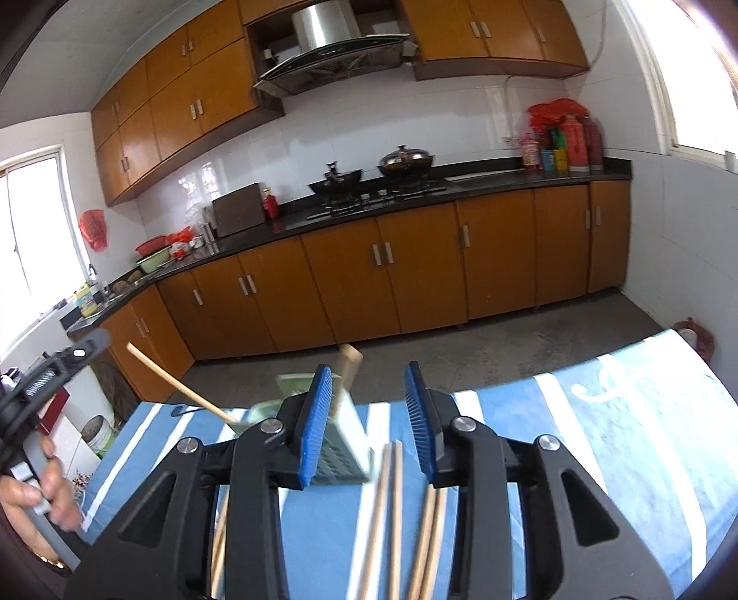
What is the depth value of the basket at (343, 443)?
0.26 m
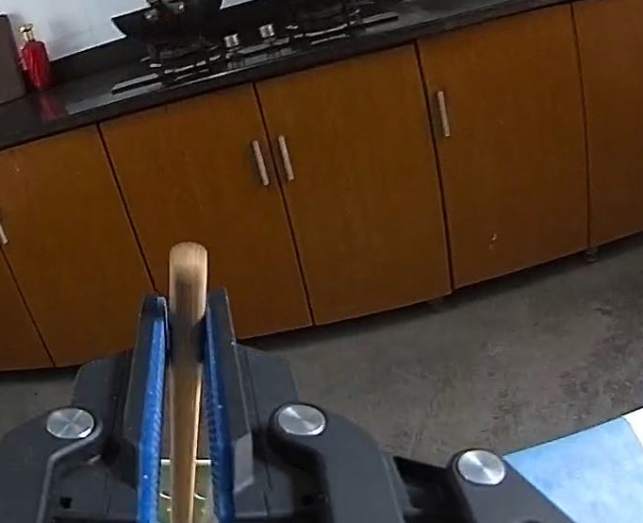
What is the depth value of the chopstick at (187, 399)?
0.12 m
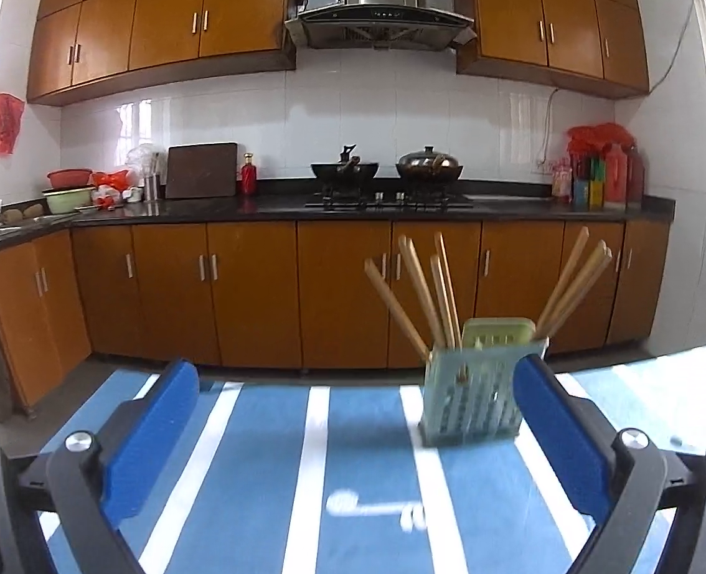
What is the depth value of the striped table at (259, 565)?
0.27 m
